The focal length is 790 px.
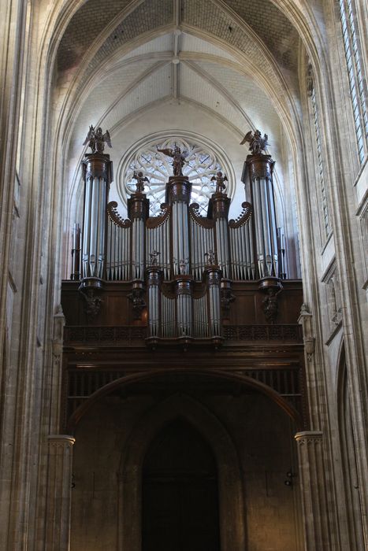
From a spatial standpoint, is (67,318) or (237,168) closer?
(67,318)

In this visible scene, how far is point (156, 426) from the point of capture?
20750mm

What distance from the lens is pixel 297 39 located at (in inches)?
781

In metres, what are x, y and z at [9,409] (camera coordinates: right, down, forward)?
(-3.08, 2.37, 13.91)

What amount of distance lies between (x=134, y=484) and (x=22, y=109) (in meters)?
10.0

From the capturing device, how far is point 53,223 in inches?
727

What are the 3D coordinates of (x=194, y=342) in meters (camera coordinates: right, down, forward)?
(0.23, 1.50, 17.69)

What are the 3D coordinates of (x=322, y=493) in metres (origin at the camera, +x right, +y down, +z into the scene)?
(2.89, 4.54, 16.41)

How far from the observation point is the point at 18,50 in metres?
13.4

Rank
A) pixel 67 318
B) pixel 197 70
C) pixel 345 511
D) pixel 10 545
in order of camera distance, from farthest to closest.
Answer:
pixel 197 70
pixel 67 318
pixel 345 511
pixel 10 545

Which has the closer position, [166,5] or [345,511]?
[345,511]

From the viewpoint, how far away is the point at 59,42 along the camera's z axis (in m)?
17.9

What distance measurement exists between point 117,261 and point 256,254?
347 cm

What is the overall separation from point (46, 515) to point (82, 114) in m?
11.6

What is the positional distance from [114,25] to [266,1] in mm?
3869

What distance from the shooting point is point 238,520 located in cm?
1998

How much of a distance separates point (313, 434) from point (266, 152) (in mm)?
8531

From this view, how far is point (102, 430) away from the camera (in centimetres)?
2069

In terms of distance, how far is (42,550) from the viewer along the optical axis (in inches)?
621

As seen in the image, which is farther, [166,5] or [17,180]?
[166,5]

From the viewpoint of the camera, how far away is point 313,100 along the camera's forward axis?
19.3 meters

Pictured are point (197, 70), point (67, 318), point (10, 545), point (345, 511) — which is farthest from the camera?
point (197, 70)

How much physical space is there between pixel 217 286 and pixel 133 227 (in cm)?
303
